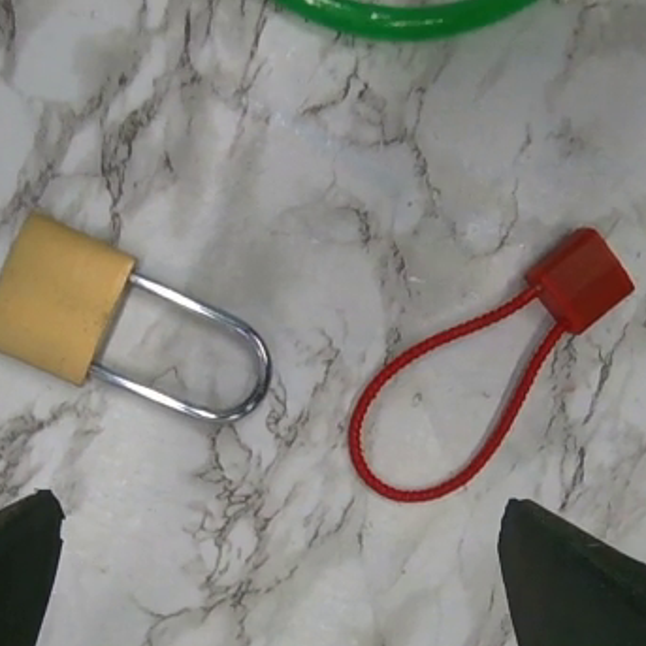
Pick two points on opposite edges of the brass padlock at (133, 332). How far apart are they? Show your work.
Real size ≈ 11.5 cm
Opposite edges: (0, 273), (267, 392)
Size in the image = √((267 − 0)² + (392 − 273)²) = 292 px
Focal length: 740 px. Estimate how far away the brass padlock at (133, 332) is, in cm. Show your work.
Distance from the camera = focal length × real size / size in the image = 740 × 11.5 / 292 = 29.1 cm
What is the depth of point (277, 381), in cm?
31.7
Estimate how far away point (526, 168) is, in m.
0.311
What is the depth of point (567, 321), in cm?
30.6
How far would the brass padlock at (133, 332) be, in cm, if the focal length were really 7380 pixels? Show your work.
Distance from the camera = focal length × real size / size in the image = 7380 × 11.5 / 292 = 290.7 cm
